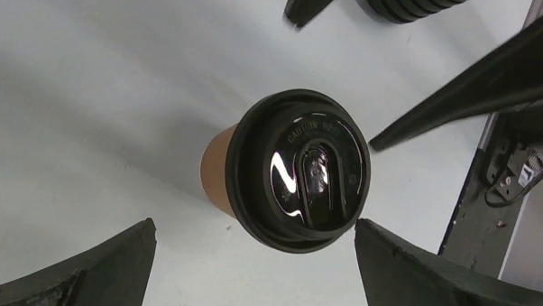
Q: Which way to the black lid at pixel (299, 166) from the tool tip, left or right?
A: right
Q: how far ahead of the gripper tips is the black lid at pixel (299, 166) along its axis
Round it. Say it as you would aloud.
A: four centimetres
